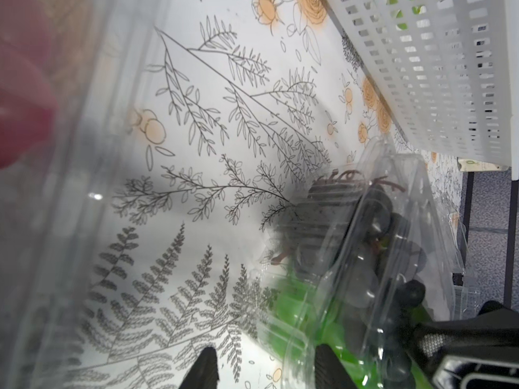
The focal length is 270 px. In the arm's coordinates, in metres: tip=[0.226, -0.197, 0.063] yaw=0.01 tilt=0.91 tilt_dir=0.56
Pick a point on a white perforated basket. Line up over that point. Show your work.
White perforated basket: at (437, 25)
Where the gripper would land: (189, 315)
Gap right in the image ≈ 0.126 m
Gap up in the image ≈ 0.149 m
Image right, in the arm's axes = (cos(yaw), sin(yaw)) = (cos(0.01), sin(0.01)) = (1.000, 0.010)
Image up, in the arm's axes = (-sin(yaw), cos(yaw)) = (-0.010, 1.000)
Move = gap right × image right + gap up × image up = 0.126 × (1.000, 0.010) + 0.149 × (-0.010, 1.000) = (0.125, 0.150) m
Goal = tip + move = (0.226, -0.197) + (0.125, 0.150) = (0.351, -0.047) m
Length of the move = √(0.125² + 0.150²) = 0.195 m
Lined up already (within 0.02 m)? 0.195 ≥ 0.02, so no
